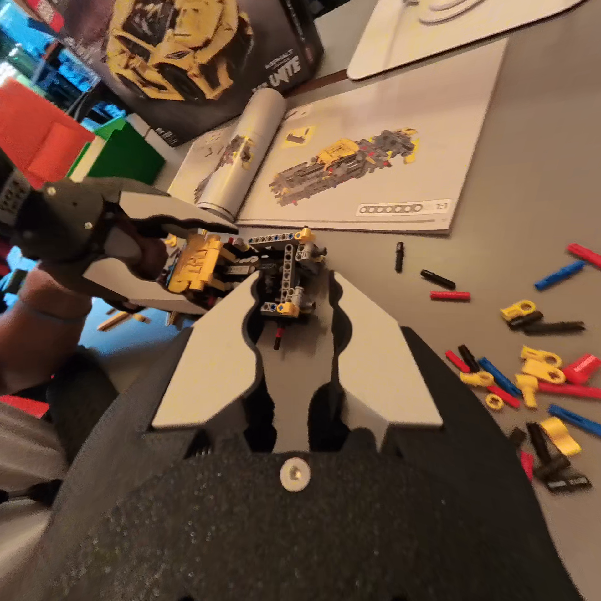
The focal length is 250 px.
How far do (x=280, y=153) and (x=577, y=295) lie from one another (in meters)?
0.33

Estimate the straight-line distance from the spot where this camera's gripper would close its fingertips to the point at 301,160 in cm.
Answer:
22.3

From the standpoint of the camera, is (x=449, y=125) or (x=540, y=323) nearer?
(x=540, y=323)

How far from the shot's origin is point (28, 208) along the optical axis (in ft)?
0.66

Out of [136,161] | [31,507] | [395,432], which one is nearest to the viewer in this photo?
[395,432]

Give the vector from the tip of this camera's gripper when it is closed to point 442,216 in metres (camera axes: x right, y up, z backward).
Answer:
(0.109, 0.049, -0.040)

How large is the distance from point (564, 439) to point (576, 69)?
0.829ft

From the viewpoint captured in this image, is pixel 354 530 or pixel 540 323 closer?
pixel 354 530

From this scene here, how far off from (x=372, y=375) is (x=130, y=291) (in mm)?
208

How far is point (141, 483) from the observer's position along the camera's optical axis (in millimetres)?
52

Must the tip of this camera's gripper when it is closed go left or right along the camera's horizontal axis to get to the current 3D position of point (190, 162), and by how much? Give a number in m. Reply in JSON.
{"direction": "left", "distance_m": 0.216}

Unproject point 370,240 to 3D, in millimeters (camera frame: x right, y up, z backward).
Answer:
(62, 53, -225)

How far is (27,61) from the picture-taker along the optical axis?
346.9 centimetres

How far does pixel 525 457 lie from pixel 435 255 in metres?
0.13

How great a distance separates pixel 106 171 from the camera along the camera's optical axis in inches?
19.69

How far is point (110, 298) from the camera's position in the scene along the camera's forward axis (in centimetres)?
20.2

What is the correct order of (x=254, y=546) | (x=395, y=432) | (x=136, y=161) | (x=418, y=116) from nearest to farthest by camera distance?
(x=254, y=546) < (x=395, y=432) < (x=418, y=116) < (x=136, y=161)

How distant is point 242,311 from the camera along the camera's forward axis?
10.2 cm

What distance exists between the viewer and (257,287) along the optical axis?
0.12 metres

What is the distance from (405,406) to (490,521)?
0.080ft

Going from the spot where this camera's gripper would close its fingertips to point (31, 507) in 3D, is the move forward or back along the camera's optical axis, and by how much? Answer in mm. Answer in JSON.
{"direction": "forward", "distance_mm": 134}

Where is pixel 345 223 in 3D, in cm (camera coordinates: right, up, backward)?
(4.3, 7.4, -24.3)

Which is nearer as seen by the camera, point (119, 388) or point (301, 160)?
point (301, 160)

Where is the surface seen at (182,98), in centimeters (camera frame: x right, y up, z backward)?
(-21.4, 36.4, -45.5)

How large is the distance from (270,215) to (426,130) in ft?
0.58

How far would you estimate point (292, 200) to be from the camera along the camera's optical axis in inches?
11.57

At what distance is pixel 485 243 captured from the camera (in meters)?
0.17
